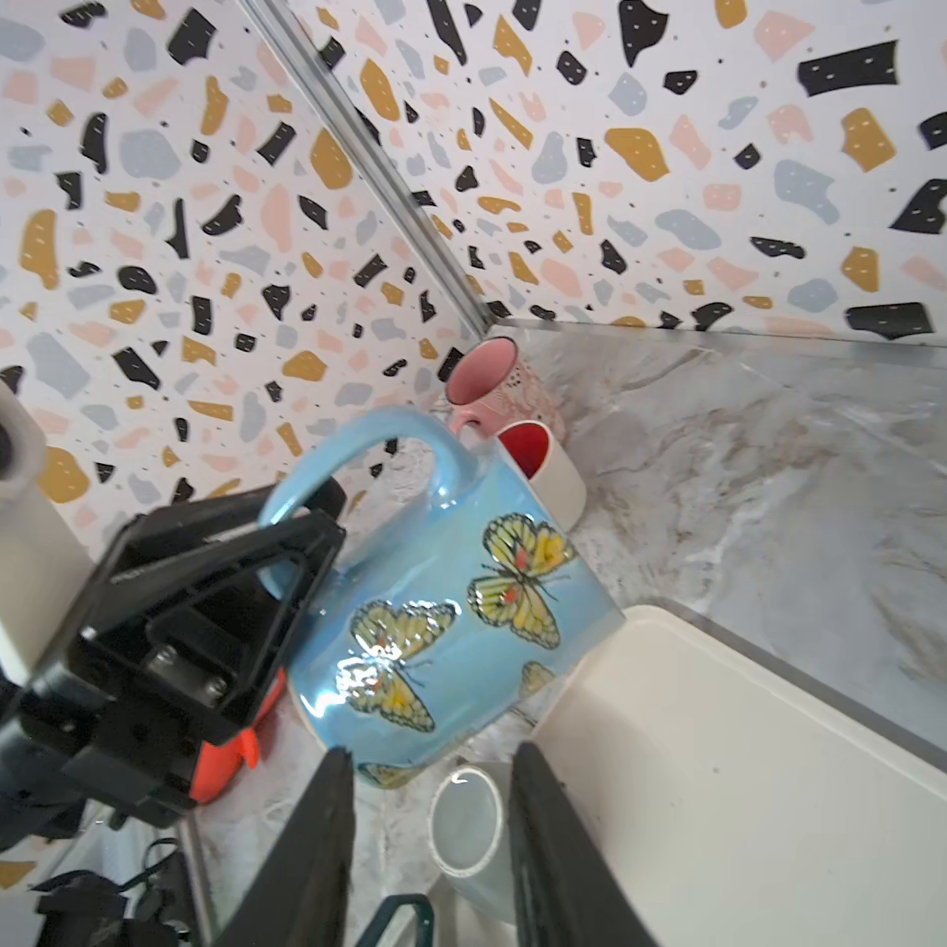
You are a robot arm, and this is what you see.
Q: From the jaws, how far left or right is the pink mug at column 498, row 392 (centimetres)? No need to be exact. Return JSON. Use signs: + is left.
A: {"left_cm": -6}
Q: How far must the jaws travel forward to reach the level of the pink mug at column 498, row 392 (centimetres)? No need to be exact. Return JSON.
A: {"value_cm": 42}
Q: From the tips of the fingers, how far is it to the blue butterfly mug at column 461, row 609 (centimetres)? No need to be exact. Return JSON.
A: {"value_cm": 8}
